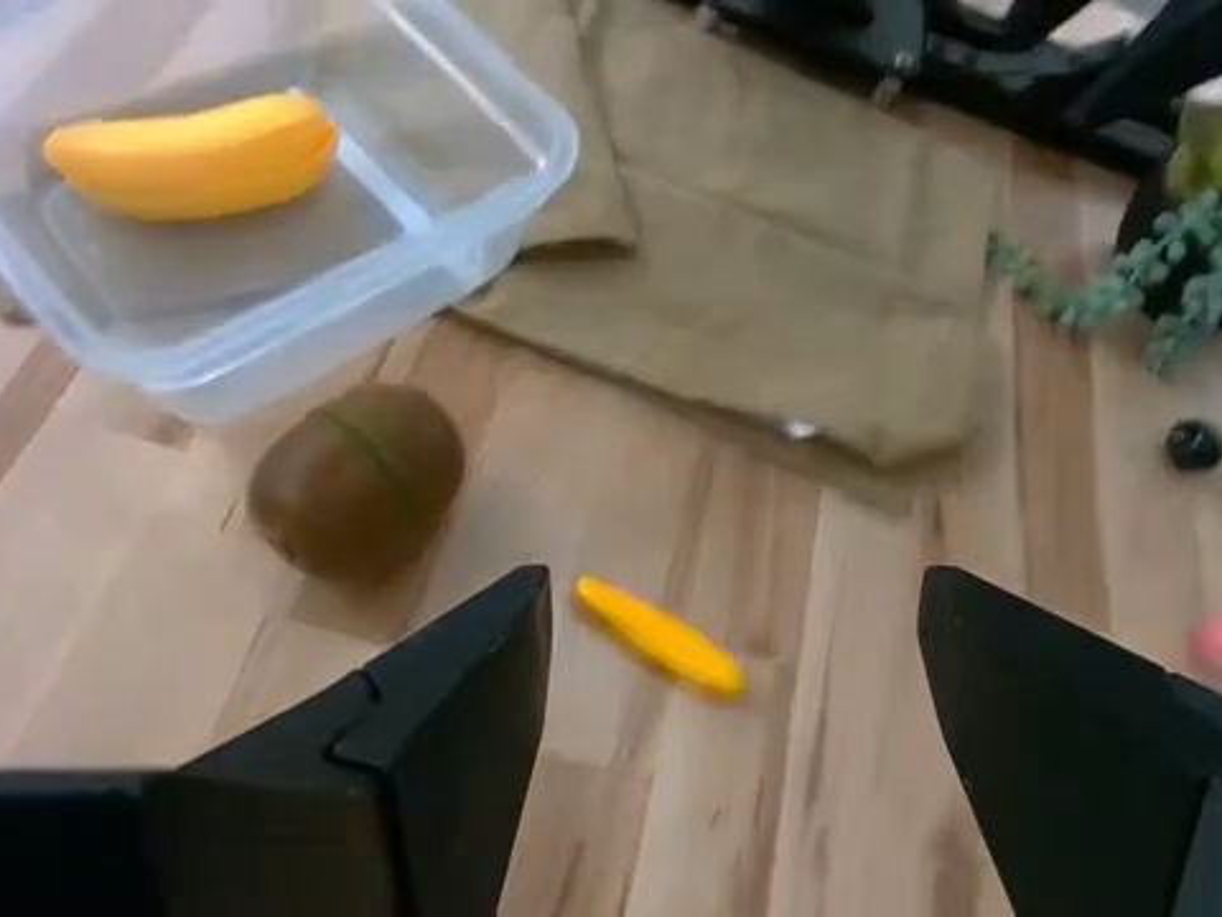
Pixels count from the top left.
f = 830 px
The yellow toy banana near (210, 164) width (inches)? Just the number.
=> 1.4
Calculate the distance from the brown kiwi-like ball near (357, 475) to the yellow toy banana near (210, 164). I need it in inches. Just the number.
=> 5.5
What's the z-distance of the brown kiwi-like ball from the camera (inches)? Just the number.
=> 9.4
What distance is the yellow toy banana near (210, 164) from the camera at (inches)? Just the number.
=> 11.4
